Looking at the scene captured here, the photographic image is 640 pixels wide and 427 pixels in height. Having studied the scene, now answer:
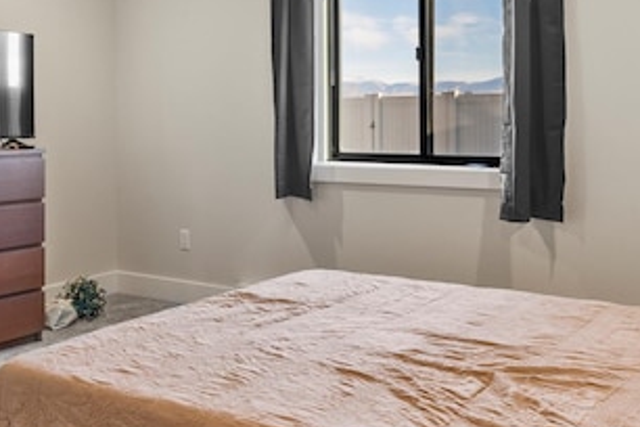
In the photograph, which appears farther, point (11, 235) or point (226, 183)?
point (226, 183)

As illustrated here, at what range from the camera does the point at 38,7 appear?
4.76 meters

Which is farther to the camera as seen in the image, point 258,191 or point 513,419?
point 258,191

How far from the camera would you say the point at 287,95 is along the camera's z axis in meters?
4.42

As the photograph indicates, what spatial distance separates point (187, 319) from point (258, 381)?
0.65 metres

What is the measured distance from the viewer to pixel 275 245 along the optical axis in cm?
473

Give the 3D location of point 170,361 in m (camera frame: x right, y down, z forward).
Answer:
(-0.40, 0.38, 2.09)

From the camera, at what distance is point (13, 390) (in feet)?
6.65

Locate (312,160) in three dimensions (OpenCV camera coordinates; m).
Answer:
(-0.04, -0.32, 4.49)

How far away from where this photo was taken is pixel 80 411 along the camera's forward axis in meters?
1.89

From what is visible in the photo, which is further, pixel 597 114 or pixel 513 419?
pixel 597 114

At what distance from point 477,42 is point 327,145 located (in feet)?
3.57

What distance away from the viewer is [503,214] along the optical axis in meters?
3.82

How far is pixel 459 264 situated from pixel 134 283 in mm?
2377

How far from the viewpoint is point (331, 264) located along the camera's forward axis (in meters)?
4.53

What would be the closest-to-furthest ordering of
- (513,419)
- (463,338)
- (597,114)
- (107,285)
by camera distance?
(513,419) < (463,338) < (597,114) < (107,285)

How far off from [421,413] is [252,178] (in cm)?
318

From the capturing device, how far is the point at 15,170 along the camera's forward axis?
409 centimetres

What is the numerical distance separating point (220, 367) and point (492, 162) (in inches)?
97.8

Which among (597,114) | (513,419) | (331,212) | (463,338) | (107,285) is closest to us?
(513,419)

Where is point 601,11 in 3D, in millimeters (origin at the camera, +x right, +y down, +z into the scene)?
(1343, -964, 3571)

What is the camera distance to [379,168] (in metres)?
4.29

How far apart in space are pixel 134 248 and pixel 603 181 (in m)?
3.16
